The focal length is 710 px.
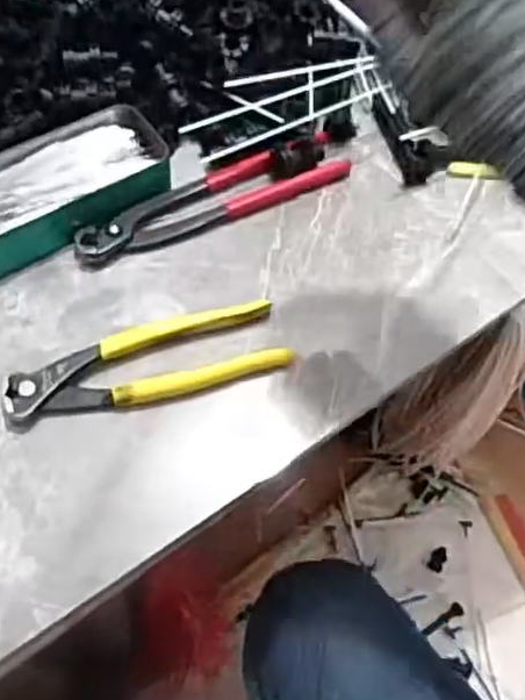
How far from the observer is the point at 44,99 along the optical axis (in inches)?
18.57

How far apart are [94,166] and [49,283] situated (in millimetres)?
94

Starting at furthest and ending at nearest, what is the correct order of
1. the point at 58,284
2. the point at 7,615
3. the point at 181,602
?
1. the point at 181,602
2. the point at 58,284
3. the point at 7,615

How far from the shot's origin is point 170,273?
0.462 metres

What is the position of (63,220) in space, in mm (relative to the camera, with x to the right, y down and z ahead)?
(-131, -86, 459)

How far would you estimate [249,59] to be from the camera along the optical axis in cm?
52.3

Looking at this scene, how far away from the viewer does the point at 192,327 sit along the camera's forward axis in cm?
42.9

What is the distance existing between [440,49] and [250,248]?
0.736ft

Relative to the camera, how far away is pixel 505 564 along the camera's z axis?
45.26 inches

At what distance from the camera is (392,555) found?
1.163 m

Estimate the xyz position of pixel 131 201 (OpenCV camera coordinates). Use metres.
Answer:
(-0.090, -0.103, 0.479)

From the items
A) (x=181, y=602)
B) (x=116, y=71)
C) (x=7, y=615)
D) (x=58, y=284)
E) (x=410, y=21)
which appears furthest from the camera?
(x=181, y=602)

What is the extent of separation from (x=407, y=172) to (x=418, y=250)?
2.49 inches

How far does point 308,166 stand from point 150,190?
0.373ft

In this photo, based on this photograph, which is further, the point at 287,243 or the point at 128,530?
the point at 287,243

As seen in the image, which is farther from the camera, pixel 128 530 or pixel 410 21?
pixel 128 530

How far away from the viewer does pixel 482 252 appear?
0.484 metres

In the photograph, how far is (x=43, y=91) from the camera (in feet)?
1.549

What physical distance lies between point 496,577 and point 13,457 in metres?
0.954

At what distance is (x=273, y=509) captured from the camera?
45.29 inches

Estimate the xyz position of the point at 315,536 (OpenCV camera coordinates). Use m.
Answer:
(0.085, 0.300, 1.158)

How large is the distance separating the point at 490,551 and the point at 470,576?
0.180 feet

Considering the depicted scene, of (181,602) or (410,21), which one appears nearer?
(410,21)
